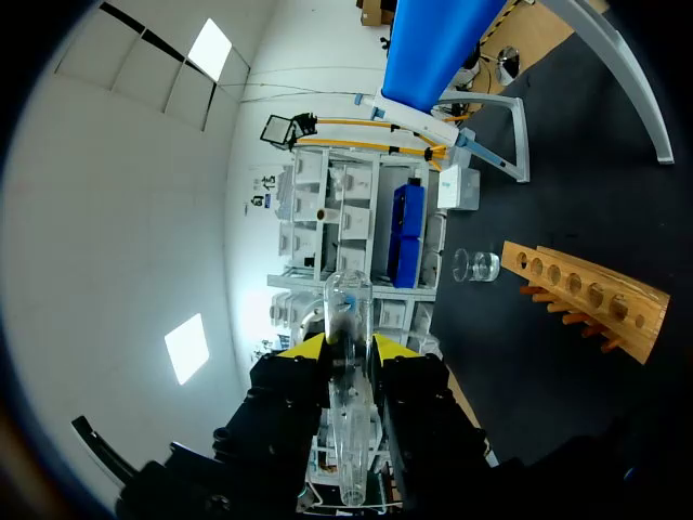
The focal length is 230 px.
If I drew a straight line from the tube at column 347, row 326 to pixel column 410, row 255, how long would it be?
1762 millimeters.
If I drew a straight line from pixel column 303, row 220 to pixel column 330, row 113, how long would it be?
1306 millimeters.
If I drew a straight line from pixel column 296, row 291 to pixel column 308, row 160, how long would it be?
1302 millimeters.
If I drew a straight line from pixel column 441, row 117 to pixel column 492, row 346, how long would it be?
2555 millimeters.
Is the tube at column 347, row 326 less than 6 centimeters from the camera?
No.
